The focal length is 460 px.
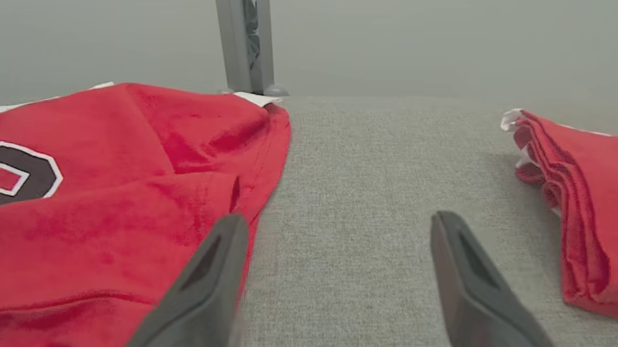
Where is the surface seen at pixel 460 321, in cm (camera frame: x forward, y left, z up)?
(8.3, -2.8, -2.8)

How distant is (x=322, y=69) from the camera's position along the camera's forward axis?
2.239 feet

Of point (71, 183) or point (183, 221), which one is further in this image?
point (71, 183)

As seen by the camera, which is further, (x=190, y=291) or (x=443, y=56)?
(x=443, y=56)

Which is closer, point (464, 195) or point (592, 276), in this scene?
point (592, 276)

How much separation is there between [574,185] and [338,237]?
0.392 feet

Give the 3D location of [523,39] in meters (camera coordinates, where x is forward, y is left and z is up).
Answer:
(0.640, -0.306, 0.191)

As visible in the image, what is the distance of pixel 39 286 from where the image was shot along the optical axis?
190 millimetres

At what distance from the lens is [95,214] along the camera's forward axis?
8.50 inches

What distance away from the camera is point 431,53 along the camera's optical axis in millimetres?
660

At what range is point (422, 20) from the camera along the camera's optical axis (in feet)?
2.084

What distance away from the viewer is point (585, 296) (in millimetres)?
199

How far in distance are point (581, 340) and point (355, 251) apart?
0.108 meters

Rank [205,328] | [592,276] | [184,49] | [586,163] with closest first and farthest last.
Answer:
[205,328] → [592,276] → [586,163] → [184,49]

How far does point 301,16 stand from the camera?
642 millimetres

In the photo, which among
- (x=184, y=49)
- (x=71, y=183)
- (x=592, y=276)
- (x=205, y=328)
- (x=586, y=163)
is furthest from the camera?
(x=184, y=49)

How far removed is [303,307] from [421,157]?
0.151 m

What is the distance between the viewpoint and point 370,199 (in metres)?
0.266

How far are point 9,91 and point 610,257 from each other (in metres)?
0.765

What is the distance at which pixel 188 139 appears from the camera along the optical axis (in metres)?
0.297

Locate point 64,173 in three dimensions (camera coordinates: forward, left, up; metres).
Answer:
(0.259, 0.135, 0.000)

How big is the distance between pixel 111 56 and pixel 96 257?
0.530 metres

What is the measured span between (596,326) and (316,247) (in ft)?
0.440
